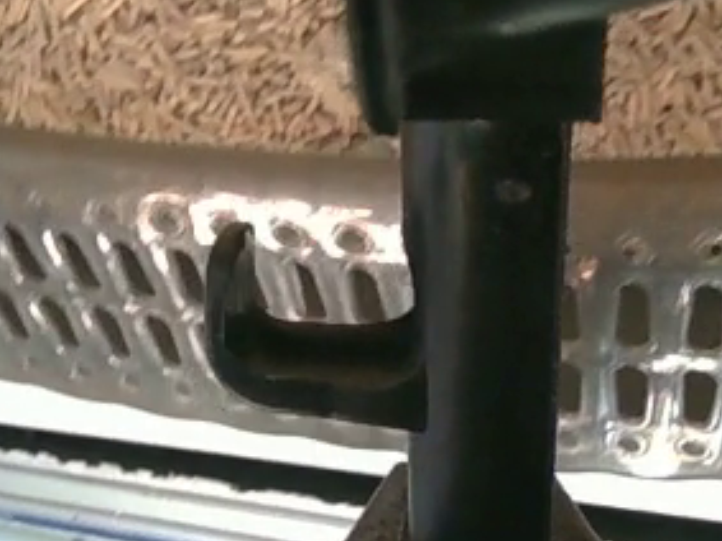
i need the depth for the handle @ (483,496)
A: 4.9in
B: 7.4in
C: 3.3in
D: 2.2in
Answer:
C
What depth does the camera see the spot at (376,207) at?
A: 1.2in
B: 2.5in
C: 5.5in
Answer:
C
How much deeper does the spot at (207,468) sit in the image than the spot at (718,389)?
A: 3.5in
B: 5.9in
C: 2.1in
D: 9.9in
Answer:
D
I want to know how far the handle @ (483,496) is from the spot at (350,465).
A: 19.7in
B: 10.6in
Answer:
B
